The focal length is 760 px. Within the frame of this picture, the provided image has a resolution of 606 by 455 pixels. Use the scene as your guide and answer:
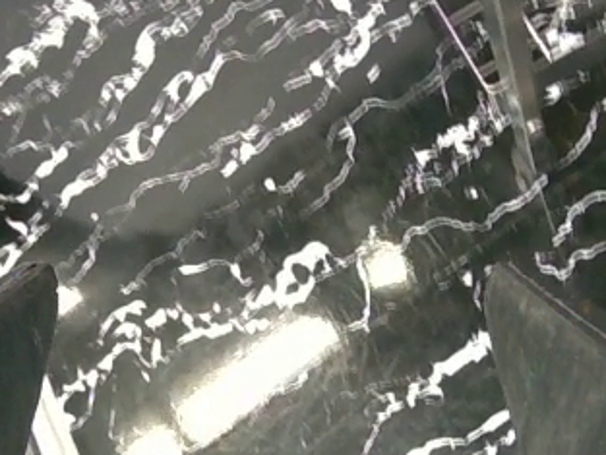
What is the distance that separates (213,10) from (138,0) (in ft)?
0.23

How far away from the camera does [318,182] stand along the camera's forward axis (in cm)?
46.8

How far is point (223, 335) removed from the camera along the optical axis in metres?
0.46

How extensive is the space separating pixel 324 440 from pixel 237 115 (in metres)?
0.22

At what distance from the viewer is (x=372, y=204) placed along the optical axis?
1.480ft

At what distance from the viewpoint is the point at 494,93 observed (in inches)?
17.43

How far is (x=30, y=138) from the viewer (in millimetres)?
568

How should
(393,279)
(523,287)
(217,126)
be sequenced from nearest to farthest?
(523,287)
(393,279)
(217,126)

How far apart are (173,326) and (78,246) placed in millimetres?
99

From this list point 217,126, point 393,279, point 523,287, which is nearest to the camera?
point 523,287

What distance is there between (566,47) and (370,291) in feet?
0.59

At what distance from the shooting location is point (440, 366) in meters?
0.41

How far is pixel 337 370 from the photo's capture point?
16.93 inches

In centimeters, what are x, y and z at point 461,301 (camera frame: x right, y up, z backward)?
(8.6, -3.9, -41.6)

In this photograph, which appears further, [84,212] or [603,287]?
[84,212]

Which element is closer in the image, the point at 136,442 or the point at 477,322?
the point at 477,322

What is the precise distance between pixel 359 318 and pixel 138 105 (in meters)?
0.23

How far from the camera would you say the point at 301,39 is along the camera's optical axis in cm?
50.4

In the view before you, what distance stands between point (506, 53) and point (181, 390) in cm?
27.9

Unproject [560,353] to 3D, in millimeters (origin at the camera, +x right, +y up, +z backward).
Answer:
(38, -19, -115)

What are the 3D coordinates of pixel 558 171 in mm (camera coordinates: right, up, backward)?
(139, 31, -417)

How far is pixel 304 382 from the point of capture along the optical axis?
43.5cm

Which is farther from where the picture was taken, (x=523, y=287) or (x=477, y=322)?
(x=477, y=322)
